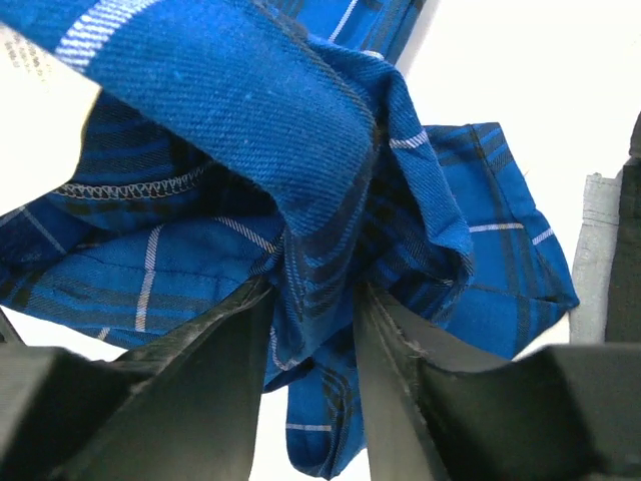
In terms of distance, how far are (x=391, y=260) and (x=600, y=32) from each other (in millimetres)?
230

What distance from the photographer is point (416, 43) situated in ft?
0.911

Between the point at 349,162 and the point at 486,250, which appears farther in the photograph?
the point at 486,250

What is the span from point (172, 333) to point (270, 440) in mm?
204

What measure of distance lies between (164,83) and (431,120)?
234 millimetres

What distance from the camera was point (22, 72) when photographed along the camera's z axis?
3.02 inches

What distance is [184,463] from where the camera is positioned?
0.064 meters

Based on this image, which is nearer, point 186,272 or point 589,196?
point 186,272

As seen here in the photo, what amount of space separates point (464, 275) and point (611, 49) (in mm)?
220

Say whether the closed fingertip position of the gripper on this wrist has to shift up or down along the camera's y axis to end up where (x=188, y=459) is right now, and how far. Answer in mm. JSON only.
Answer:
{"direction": "down", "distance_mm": 18}

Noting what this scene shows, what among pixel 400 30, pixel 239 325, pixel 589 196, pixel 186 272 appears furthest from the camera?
pixel 400 30

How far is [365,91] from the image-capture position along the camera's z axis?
9.6 centimetres

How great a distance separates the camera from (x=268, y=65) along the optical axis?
71 millimetres

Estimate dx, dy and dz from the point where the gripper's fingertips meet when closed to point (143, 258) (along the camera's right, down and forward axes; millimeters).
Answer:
(-63, -13, 1)

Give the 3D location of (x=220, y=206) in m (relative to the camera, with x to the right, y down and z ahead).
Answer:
(-0.039, -0.015, 0.161)

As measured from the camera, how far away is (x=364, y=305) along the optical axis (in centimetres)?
11.9

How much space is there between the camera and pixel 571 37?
24.5 centimetres

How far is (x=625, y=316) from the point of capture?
0.632 feet

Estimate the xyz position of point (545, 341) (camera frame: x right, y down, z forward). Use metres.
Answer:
(0.131, 0.055, 0.221)

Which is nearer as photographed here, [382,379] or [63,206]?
[382,379]

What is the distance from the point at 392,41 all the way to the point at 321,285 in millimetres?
212

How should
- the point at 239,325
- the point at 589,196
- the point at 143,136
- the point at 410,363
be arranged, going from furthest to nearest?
the point at 589,196 → the point at 143,136 → the point at 239,325 → the point at 410,363

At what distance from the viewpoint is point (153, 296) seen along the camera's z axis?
0.492 feet

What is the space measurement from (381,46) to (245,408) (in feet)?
0.765

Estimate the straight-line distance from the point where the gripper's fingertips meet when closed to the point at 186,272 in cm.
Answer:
4.7

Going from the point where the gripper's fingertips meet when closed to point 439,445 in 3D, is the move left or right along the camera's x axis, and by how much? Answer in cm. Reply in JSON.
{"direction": "right", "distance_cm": 2.1}

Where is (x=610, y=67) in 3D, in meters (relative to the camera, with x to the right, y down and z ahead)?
(0.180, -0.108, 0.233)
